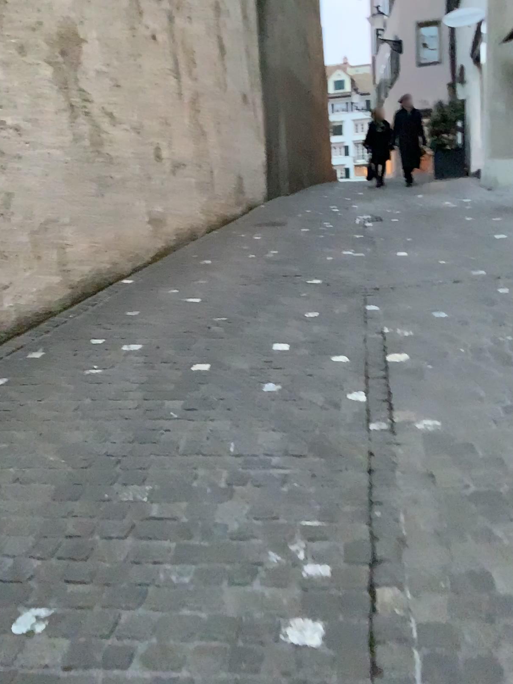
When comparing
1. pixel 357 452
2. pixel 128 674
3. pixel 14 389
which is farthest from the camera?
pixel 14 389

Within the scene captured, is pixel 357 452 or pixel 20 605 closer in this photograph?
pixel 20 605

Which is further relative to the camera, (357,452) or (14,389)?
(14,389)

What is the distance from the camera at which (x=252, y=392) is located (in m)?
3.18

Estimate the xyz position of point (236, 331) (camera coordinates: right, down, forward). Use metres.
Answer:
(-0.12, -0.06, 4.09)

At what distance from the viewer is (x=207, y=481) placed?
2.41 metres

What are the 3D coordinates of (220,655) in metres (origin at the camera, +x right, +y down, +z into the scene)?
(-0.08, 0.74, 1.61)

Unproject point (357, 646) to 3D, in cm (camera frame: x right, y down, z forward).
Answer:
(24, 72, 162)

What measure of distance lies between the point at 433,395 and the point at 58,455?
161 centimetres

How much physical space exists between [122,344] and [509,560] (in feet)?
8.74

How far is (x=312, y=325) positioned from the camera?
4121 millimetres

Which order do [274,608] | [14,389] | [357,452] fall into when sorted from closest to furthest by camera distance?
[274,608] → [357,452] → [14,389]

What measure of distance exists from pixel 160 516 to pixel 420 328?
222 cm

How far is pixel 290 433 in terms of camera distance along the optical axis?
2751mm

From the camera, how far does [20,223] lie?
430cm

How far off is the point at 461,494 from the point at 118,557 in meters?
1.10

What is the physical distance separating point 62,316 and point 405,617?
3.59m

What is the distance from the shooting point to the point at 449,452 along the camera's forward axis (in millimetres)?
2479

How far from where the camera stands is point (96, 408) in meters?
3.10

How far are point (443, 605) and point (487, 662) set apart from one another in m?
0.21

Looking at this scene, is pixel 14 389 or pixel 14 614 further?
pixel 14 389

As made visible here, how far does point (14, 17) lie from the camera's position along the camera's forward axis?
4.28m

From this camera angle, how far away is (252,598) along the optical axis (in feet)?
5.88
